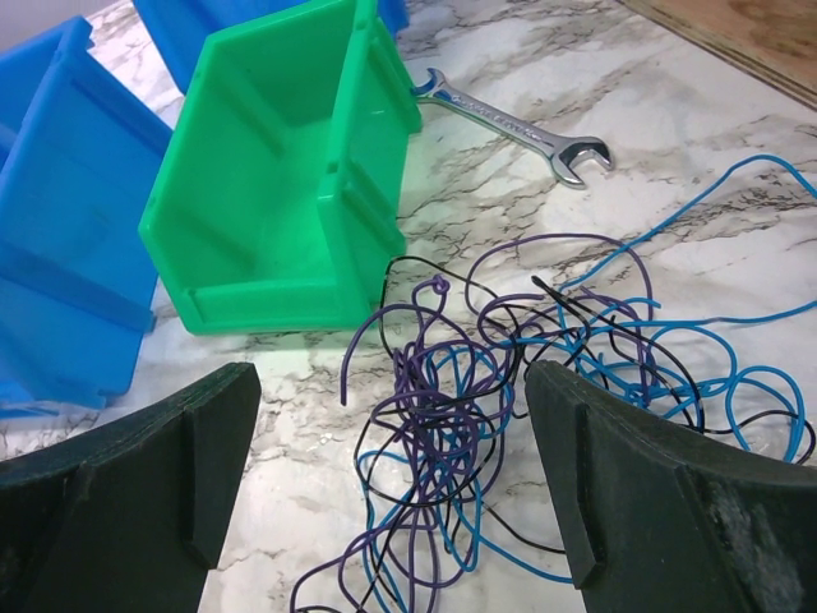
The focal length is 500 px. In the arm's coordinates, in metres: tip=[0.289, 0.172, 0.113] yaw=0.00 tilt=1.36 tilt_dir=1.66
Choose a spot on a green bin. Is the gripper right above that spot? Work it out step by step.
Green bin: at (268, 229)
Spot straight below the gripper: (470, 431)
Offset right in the picture ≈ -0.133 m
Offset up in the picture ≈ 0.149 m
Picture right, in the arm's axes = (cos(yaw), sin(yaw)) = (cos(0.00), sin(0.00)) = (1.000, 0.000)
Picture up, in the arm's axes = (-sin(yaw), cos(yaw)) = (0.000, 1.000)
Move = offset right · picture right + offset up · picture up = -0.133 · (1.000, 0.000) + 0.149 · (0.000, 1.000) = (-0.133, 0.149) m
New position = tip + move = (0.289, 0.172) + (-0.133, 0.149) = (0.156, 0.321) m
Distance to move = √((-0.133)² + 0.149²) = 0.200 m
Lined up (within 0.02 m)? 0.200 ≥ 0.02, so no
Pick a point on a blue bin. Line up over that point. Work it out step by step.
Blue bin: at (83, 146)
Spot straight below the gripper: (470, 431)
Offset right in the picture ≈ -0.220 m
Offset up in the picture ≈ 0.186 m
Picture right, in the arm's axes = (cos(yaw), sin(yaw)) = (cos(0.00), sin(0.00)) = (1.000, 0.000)
Picture up, in the arm's axes = (-sin(yaw), cos(yaw)) = (0.000, 1.000)
Move = offset right · picture right + offset up · picture up = -0.220 · (1.000, 0.000) + 0.186 · (0.000, 1.000) = (-0.220, 0.186) m
New position = tip + move = (0.289, 0.172) + (-0.220, 0.186) = (0.069, 0.358) m
Distance to move = √((-0.220)² + 0.186²) = 0.288 m
Lined up before moving (within 0.02 m)? 0.288 ≥ 0.02, so no
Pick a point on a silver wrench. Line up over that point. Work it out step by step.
Silver wrench: at (563, 152)
Spot straight below the gripper: (470, 431)
Offset right in the picture ≈ 0.058 m
Offset up in the picture ≈ 0.144 m
Picture right, in the arm's axes = (cos(yaw), sin(yaw)) = (cos(0.00), sin(0.00)) = (1.000, 0.000)
Picture up, in the arm's axes = (-sin(yaw), cos(yaw)) = (0.000, 1.000)
Move = offset right · picture right + offset up · picture up = 0.058 · (1.000, 0.000) + 0.144 · (0.000, 1.000) = (0.058, 0.144) m
New position = tip + move = (0.289, 0.172) + (0.058, 0.144) = (0.347, 0.316) m
Distance to move = √(0.058² + 0.144²) = 0.155 m
Lined up before moving (within 0.02 m)? 0.155 ≥ 0.02, so no
